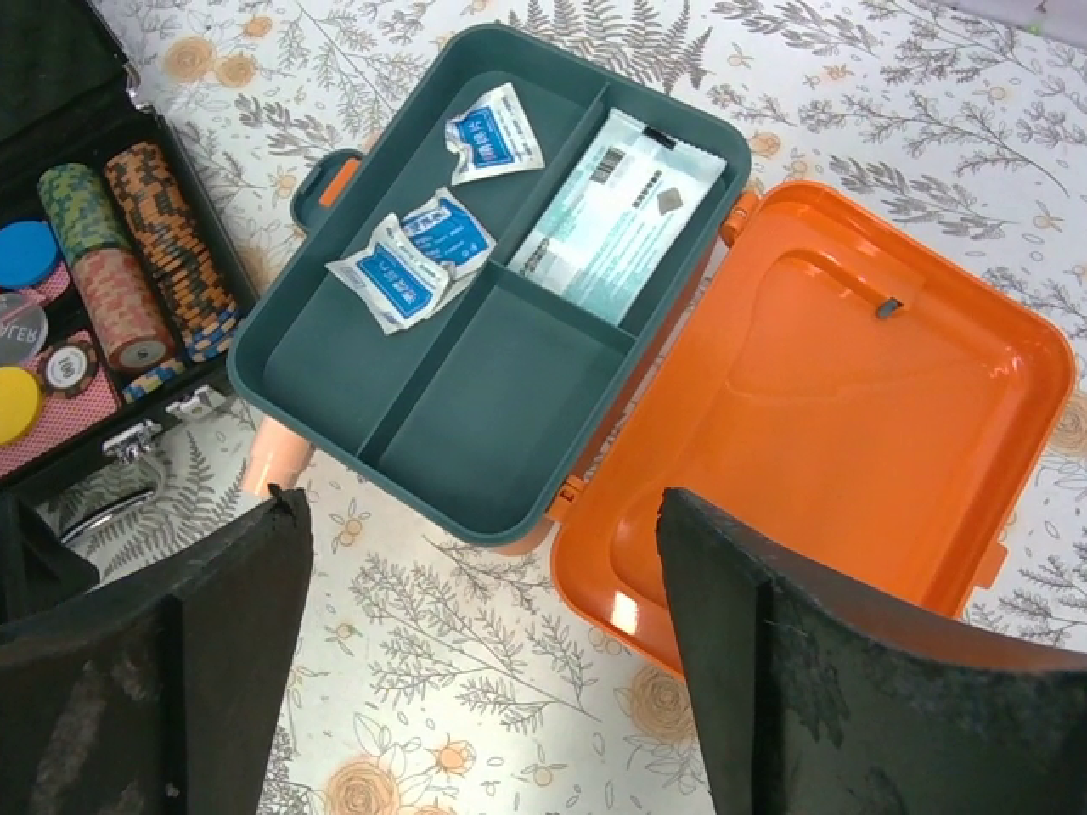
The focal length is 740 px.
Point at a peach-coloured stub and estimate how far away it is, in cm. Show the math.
Position in the image: (277, 462)
Edge pixels: (250, 452), (303, 471)
Size in the image = √((303 - 250)² + (471 - 452)²) = 56 px
Physical size ≈ 3.1 cm
Distance from the camera = focal length × physical size / size in the image = 740 × 3.1 / 56 = 41.0 cm
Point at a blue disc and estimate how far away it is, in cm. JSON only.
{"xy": [22, 250], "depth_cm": 47.9}
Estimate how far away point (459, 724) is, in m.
0.395
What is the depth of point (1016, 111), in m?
0.446
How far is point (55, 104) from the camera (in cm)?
48.0
